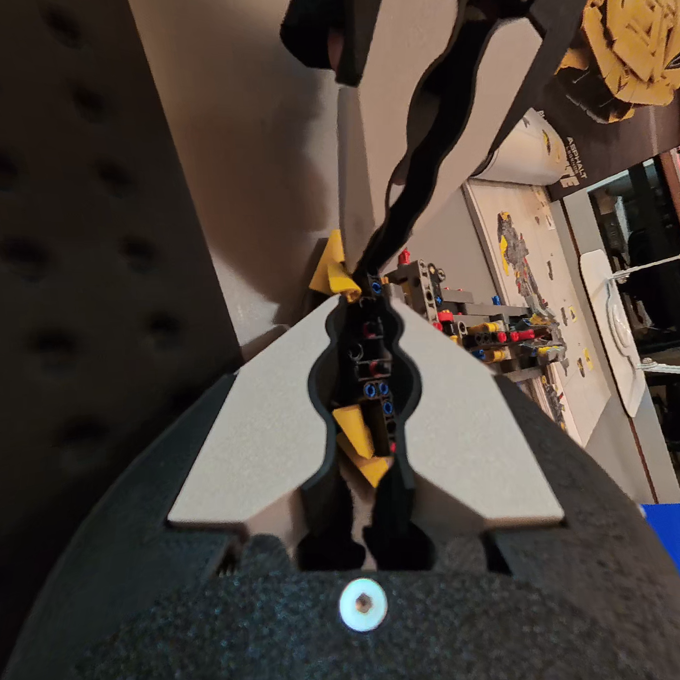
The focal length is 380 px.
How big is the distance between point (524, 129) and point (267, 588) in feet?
1.229

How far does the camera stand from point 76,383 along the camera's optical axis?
0.310 feet

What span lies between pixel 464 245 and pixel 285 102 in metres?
0.156

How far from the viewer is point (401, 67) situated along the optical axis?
4.64 inches

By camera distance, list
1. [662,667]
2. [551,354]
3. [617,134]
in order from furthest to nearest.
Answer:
1. [617,134]
2. [551,354]
3. [662,667]

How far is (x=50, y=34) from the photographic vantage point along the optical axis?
0.108 meters

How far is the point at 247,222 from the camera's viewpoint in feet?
0.523

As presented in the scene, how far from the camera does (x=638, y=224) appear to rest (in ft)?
9.489

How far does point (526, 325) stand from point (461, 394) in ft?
0.595

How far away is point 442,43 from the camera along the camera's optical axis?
0.118 m

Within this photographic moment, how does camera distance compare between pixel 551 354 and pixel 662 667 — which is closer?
pixel 662 667

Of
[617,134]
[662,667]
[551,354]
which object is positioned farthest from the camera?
[617,134]

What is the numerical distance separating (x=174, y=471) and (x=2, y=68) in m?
0.106

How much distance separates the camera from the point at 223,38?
6.80 inches

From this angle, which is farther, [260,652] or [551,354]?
[551,354]

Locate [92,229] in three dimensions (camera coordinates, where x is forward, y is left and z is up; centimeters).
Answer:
(10.4, 6.3, 2.8)

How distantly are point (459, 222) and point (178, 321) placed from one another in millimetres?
232

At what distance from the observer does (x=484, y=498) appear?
0.065 metres

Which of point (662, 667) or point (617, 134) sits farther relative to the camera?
point (617, 134)

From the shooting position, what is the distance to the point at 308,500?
7.0 cm

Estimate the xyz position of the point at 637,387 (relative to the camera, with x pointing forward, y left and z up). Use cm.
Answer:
(52.7, -43.8, -6.9)

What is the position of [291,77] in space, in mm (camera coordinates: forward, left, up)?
(195, 23, 132)

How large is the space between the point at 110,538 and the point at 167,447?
0.018 meters
